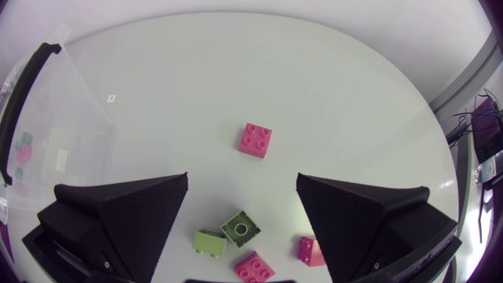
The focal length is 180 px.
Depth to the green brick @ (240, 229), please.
~16.5 cm.
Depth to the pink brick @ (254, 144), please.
~20.3 cm.
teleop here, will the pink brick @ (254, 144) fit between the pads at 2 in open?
Yep.
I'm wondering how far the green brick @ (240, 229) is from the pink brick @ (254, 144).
~9.5 cm.
